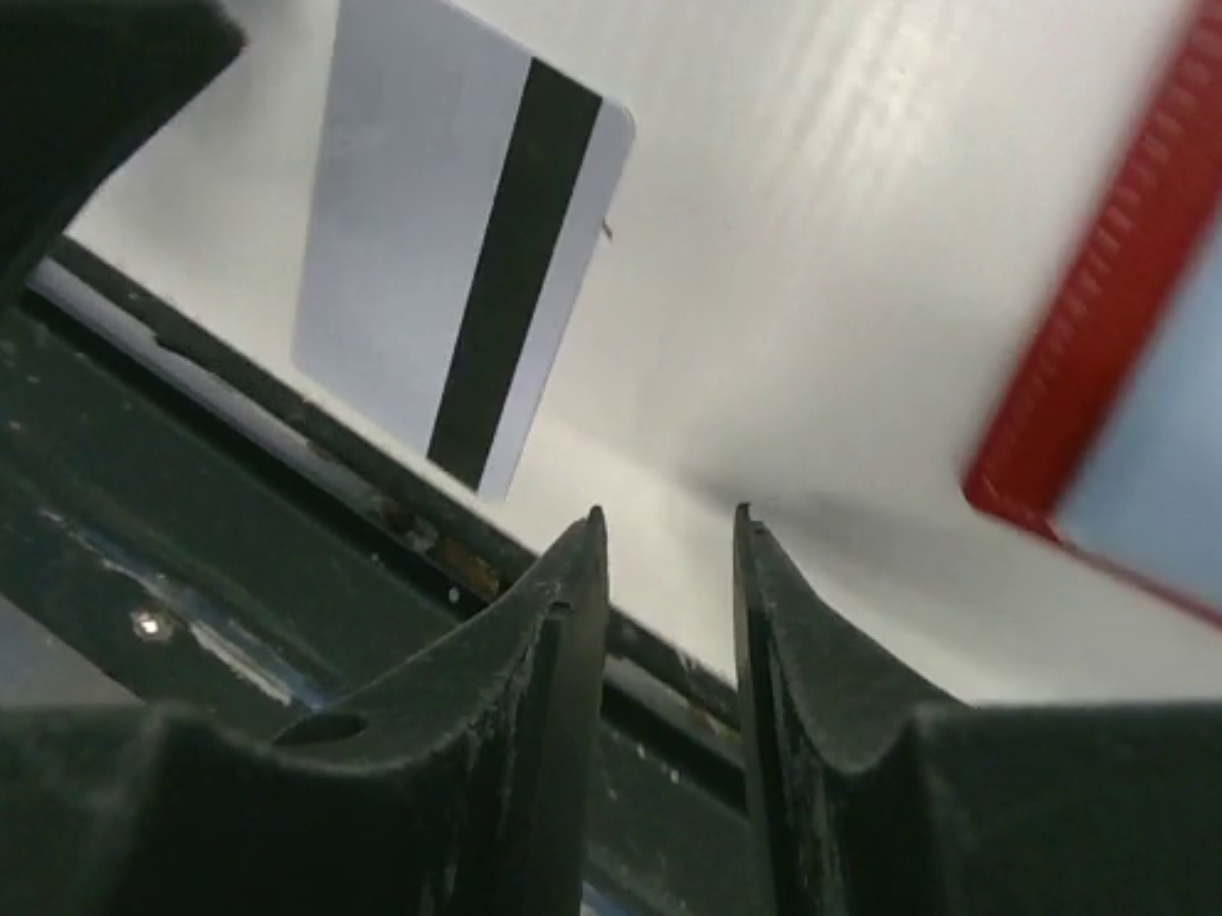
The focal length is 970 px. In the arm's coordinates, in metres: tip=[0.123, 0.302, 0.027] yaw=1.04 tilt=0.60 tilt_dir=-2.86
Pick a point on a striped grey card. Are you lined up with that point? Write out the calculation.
Striped grey card: pixel (467, 159)
Going straight down, the gripper lands at: (720, 489)
Gap right in the picture ≈ -0.044 m
Gap up in the picture ≈ 0.052 m
Picture right, in the arm's axes = (cos(yaw), sin(yaw)) = (cos(1.04), sin(1.04)) = (0.506, 0.862)
Picture up, in the arm's axes = (-sin(yaw), cos(yaw)) = (-0.862, 0.506)
Move = gap right * picture right + gap up * picture up = -0.044 * (0.506, 0.862) + 0.052 * (-0.862, 0.506) = (-0.067, -0.012) m
Target = tip + move = (0.123, 0.302) + (-0.067, -0.012) = (0.056, 0.290) m
Length of the move = sqrt((-0.067)^2 + (-0.012)^2) = 0.068 m
Lined up (within 0.02 m)? 0.068 >= 0.02, so no
